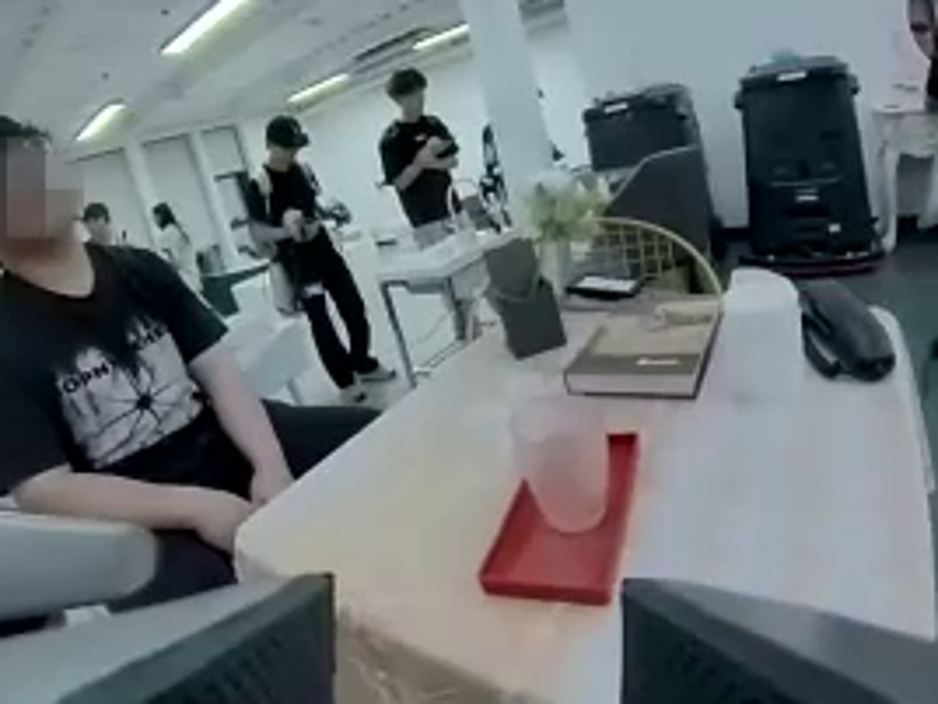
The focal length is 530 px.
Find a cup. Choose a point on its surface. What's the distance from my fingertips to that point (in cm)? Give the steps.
Where the fingertips would meet: at (439, 562), depth ≈ 10.7 cm
Cup: at (565, 460), depth ≈ 40.3 cm
Forward = object depth - fingertip depth = 40.3 - 10.7 = 29.6 cm
Right of the fingertips ≈ 8.0 cm
Down from the fingertips ≈ 6.2 cm
Distance = √(forward² + right² + down²) = √(29.6² + 8.0² + 6.2²) = 31.3 cm
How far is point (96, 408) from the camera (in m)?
0.745
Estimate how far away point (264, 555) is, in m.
0.481
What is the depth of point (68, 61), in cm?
304.8
